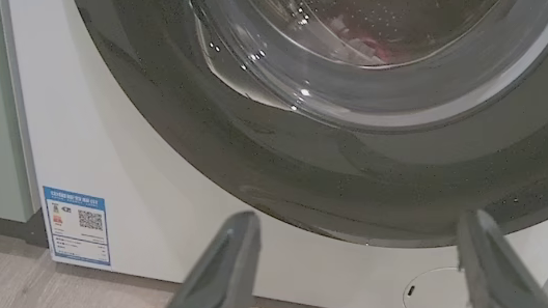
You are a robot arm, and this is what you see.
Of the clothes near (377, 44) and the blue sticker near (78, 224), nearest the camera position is the clothes.
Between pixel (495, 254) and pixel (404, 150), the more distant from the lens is pixel (404, 150).
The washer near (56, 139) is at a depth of 0.573 m.
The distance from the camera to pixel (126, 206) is 0.610 m.
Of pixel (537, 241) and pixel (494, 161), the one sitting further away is pixel (537, 241).
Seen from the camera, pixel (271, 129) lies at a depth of 0.486 m.
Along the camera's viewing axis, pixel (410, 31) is 0.462 m out.
